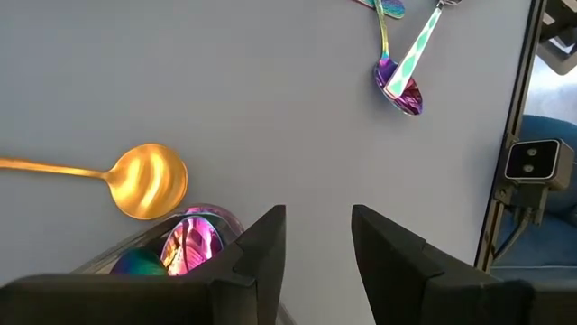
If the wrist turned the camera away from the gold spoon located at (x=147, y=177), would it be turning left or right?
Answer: Right.
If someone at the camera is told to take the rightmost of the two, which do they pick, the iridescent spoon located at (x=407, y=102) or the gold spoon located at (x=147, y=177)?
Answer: The iridescent spoon.
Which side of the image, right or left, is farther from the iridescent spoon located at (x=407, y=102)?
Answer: Left.
